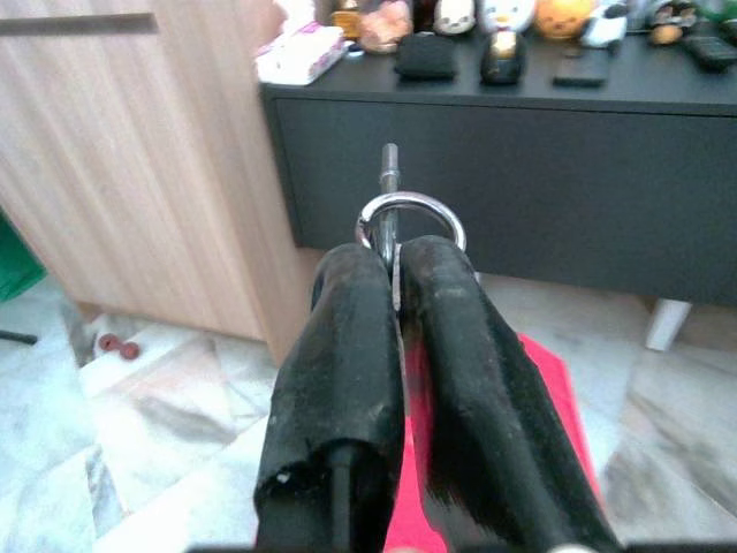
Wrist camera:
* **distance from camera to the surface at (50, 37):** 65.7 centimeters.
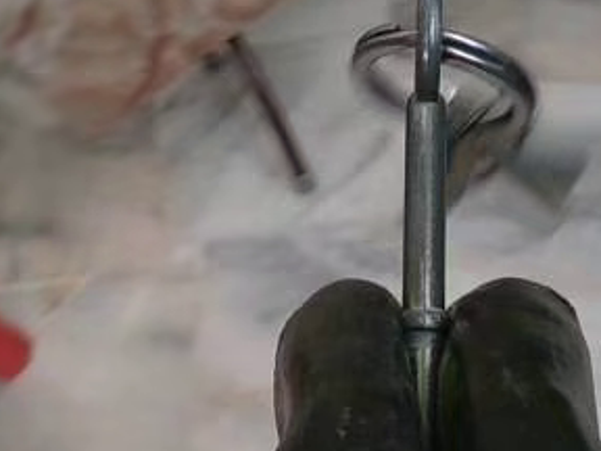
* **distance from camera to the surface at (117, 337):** 105.8 centimeters.
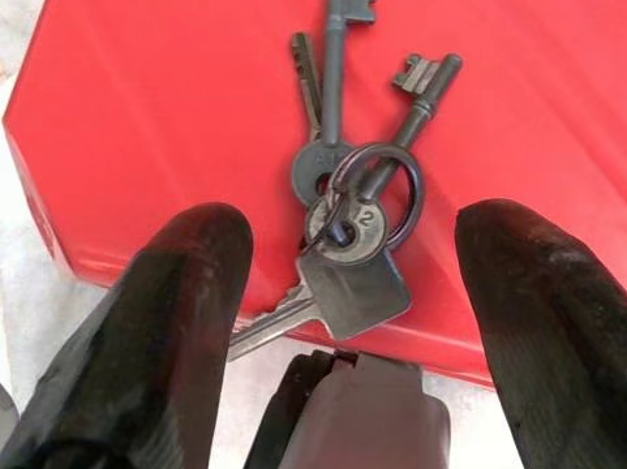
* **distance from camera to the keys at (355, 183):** 10.5 centimeters.
